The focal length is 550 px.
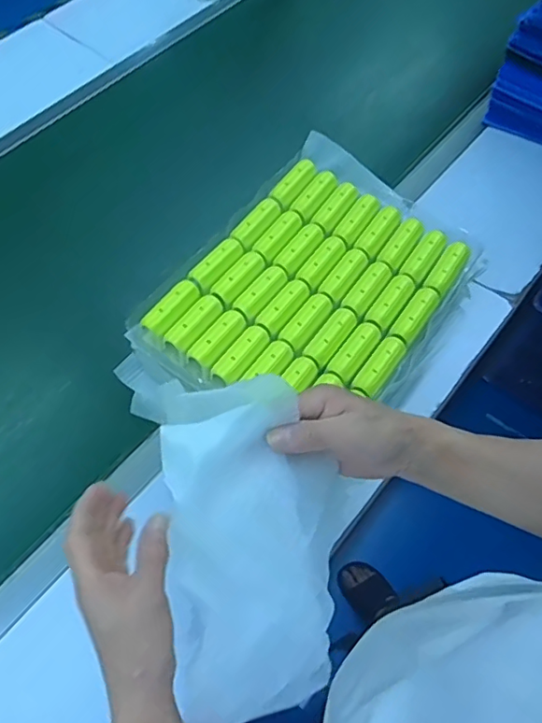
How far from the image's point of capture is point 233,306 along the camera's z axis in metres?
0.617

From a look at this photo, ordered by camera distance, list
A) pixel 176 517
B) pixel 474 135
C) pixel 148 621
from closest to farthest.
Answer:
pixel 176 517 → pixel 148 621 → pixel 474 135

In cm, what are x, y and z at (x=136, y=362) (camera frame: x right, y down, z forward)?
(-16.5, 0.2, 67.8)

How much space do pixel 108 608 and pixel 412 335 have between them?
15.78 inches

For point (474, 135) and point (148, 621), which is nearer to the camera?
point (148, 621)

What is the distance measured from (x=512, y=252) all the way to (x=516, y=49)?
0.497 m

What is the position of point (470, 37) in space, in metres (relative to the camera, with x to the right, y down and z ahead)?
(0.384, -0.623, 1.058)

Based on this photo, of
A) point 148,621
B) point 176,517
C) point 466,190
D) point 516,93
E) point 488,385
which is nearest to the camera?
point 176,517

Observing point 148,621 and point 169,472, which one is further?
point 148,621

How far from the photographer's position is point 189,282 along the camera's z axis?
623 mm

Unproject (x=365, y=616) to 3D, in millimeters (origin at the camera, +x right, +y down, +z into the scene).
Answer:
(236, 637, 1370)

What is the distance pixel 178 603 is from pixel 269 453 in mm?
121

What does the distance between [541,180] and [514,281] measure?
0.277 metres

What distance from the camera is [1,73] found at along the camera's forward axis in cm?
121.8

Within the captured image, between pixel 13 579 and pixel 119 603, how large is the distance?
44.8 cm

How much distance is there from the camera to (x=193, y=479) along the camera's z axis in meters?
0.346

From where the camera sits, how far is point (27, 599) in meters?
0.738

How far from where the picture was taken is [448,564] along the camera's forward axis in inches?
55.37

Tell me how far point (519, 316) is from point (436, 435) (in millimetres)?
1129

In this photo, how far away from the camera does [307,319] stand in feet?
2.025

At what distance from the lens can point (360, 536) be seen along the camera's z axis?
140.9 centimetres

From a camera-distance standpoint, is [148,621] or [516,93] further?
[516,93]

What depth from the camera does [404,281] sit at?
643 millimetres
